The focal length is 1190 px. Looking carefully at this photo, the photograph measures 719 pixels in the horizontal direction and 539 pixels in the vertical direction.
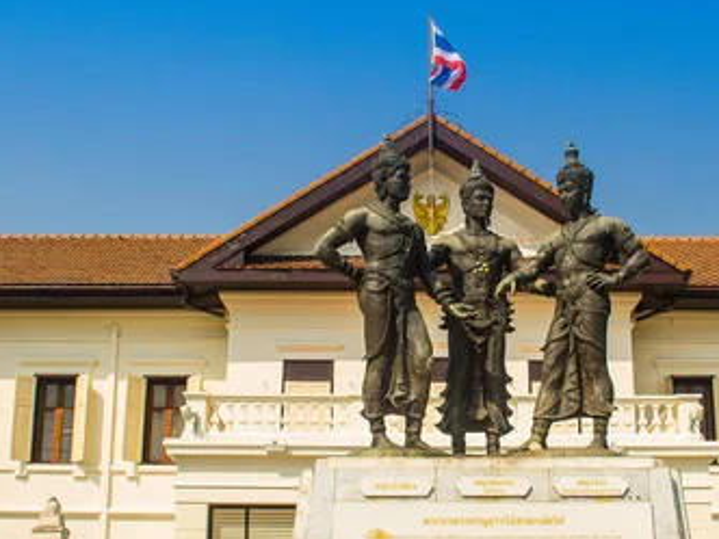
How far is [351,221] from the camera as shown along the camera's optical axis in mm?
9385

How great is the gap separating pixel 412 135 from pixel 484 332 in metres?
13.3

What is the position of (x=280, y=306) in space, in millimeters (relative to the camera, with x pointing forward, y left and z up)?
(22146, 1472, -688)

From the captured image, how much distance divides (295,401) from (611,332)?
6525mm

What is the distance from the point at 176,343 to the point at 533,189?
7505 mm

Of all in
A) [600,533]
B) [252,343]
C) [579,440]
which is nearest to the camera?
[600,533]

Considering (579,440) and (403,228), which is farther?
(579,440)

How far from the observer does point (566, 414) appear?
30.0 ft

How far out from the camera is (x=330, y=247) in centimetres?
935

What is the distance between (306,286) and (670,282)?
654cm

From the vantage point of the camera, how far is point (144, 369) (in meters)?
23.1

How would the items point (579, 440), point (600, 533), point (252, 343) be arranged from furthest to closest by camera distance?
1. point (252, 343)
2. point (579, 440)
3. point (600, 533)

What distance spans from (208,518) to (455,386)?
409 inches

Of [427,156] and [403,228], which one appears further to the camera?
[427,156]

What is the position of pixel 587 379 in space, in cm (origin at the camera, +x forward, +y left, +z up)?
(912, -176, -85)

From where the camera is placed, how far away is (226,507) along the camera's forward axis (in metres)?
18.8

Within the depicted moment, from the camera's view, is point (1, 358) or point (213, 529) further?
point (1, 358)

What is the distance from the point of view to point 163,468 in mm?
22394

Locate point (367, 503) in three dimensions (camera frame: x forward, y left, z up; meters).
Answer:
(8.28, -0.05, -1.64)

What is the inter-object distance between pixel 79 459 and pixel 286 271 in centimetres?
545

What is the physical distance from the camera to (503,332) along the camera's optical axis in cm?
921

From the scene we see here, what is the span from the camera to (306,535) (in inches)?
325

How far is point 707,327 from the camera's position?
917 inches
